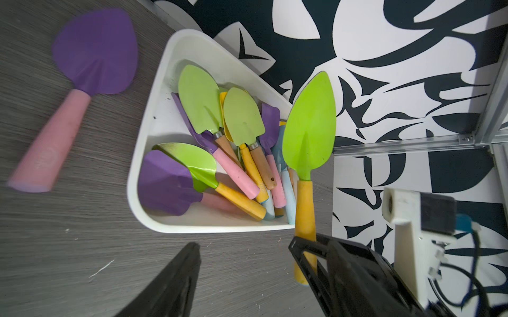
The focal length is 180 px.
How far forward is the shallow white plastic storage box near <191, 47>, measured from the fingertips along where the gripper points (cm)? Digits only.
Answer:
22.4
how to center the jaws on the shovel near <309, 133>? left or right, up or down, how much
(Unit: cm) Digits only. Positive means left and up.
Answer:
-5.6, +1.7
is the pink handle near <235, 172> more right than the gripper fingers
Answer:
Nope
